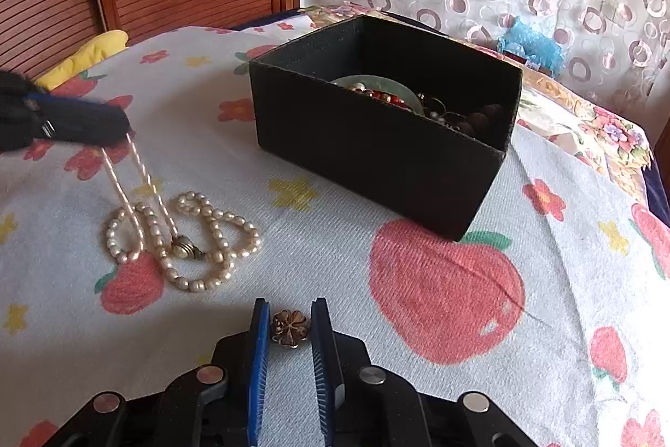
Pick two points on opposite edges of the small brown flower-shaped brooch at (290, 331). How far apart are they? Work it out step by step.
Actual size ~ 1.4 cm
Edges: (290, 311), (290, 347)
Size in the image = 347 - 311 = 36 px
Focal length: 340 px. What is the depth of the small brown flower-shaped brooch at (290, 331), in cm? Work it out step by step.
Depth = focal length * actual size / size in the image = 340 * 1.4 / 36 = 13.2 cm
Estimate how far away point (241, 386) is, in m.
0.076
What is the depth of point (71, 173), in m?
0.193
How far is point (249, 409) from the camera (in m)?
0.071
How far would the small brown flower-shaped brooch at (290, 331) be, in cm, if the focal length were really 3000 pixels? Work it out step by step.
Depth = focal length * actual size / size in the image = 3000 * 1.4 / 36 = 116.7 cm
